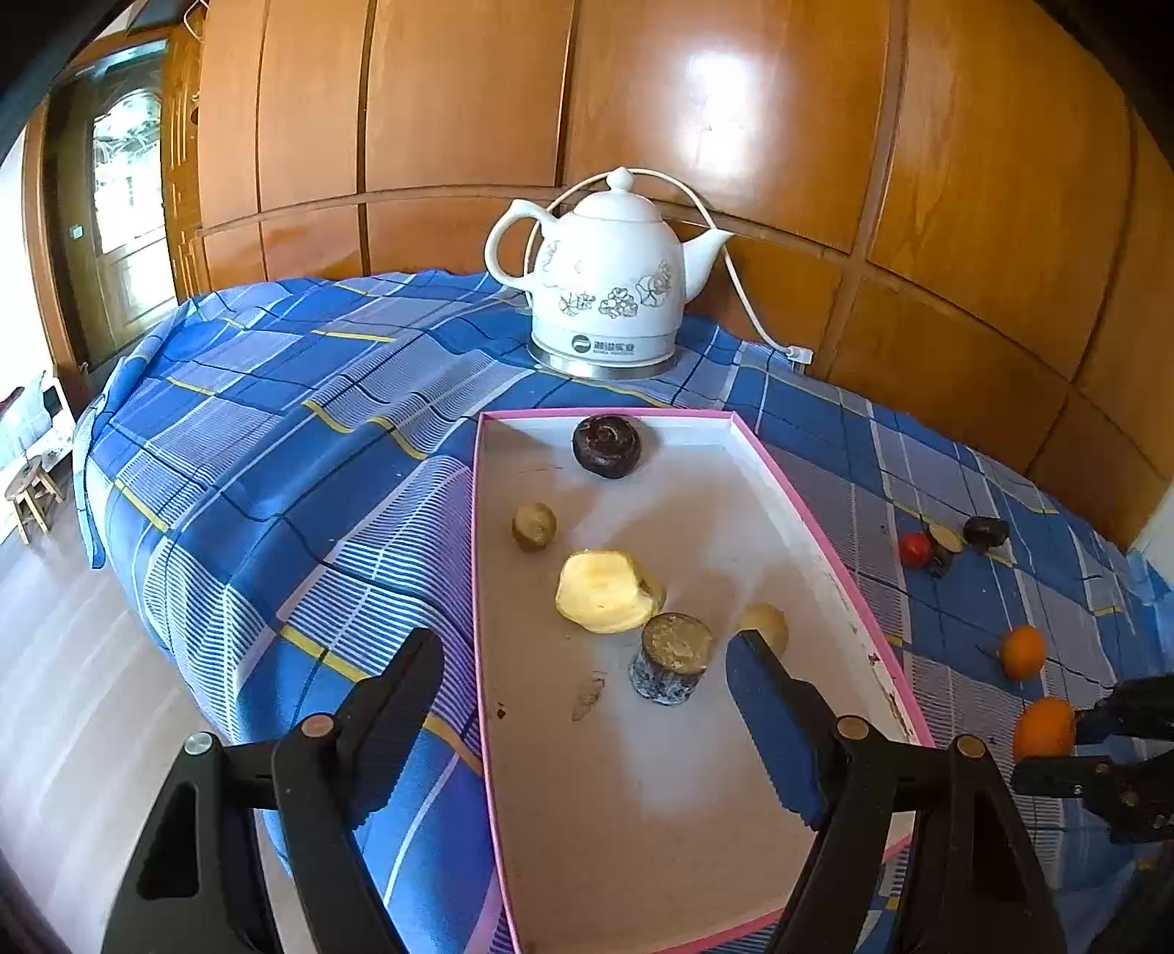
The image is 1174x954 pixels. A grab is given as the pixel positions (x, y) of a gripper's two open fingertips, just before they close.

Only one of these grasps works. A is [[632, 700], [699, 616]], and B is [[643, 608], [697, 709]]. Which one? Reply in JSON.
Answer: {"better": "A", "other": "finger_hits_object"}

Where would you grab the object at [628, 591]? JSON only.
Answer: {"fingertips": [[597, 647], [671, 601]]}

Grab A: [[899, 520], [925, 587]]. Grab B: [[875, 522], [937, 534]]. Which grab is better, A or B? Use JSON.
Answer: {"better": "A", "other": "slips"}

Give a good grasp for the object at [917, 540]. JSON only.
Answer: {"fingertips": [[914, 528], [938, 579]]}

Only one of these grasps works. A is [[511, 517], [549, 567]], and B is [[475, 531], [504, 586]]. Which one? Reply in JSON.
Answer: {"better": "A", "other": "misses"}

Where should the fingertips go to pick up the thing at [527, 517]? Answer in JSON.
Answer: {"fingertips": [[490, 565], [575, 515]]}

